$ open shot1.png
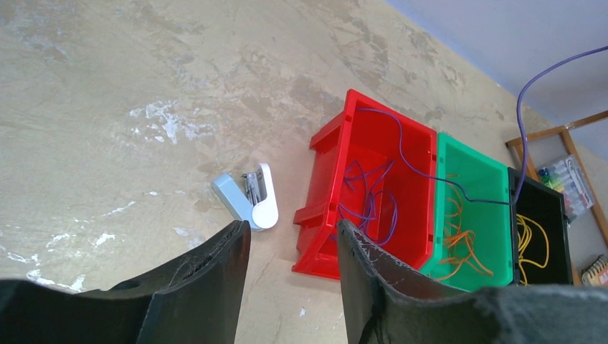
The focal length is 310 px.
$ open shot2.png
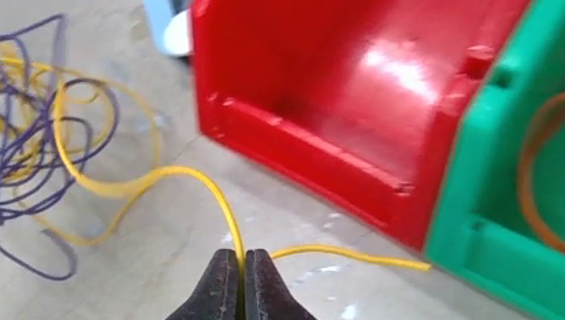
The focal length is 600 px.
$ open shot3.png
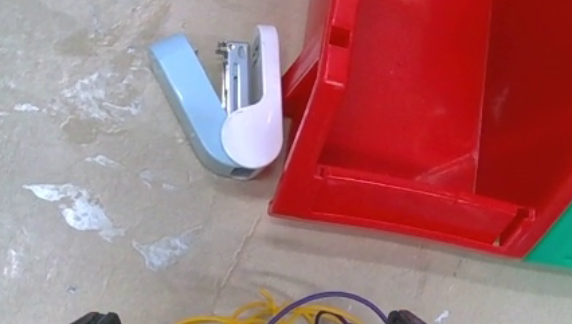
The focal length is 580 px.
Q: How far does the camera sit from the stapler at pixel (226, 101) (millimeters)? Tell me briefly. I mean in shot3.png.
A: The camera is 249 mm from the stapler at pixel (226, 101).
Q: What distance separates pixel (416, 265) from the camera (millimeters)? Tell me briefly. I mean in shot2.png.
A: I'd estimate 258 mm.
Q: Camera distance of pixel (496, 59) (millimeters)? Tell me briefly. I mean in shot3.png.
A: Somewhere near 303 mm.
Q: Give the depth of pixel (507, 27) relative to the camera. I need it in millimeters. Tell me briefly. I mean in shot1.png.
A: It's about 491 mm away.
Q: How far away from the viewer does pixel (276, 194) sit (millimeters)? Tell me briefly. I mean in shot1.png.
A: Pixel (276, 194) sits about 329 mm away.
